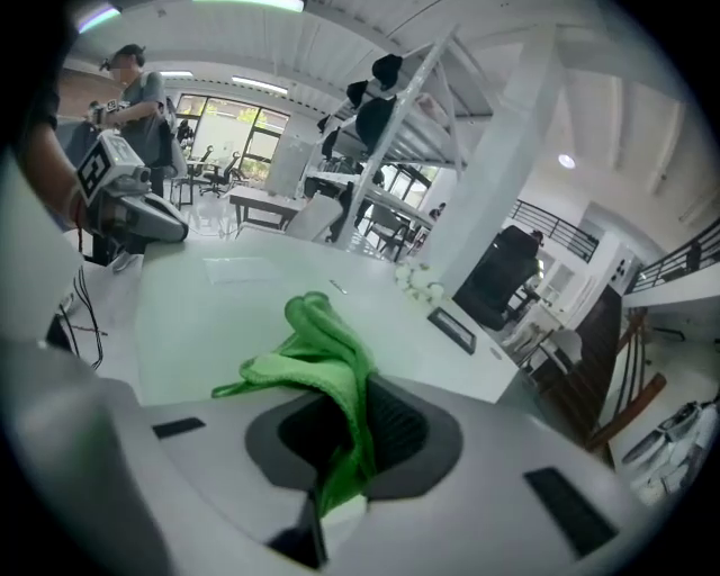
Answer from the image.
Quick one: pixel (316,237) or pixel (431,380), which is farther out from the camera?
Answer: pixel (316,237)
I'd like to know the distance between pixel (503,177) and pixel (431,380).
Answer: around 854 millimetres
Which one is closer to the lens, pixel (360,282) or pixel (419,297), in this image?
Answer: pixel (360,282)
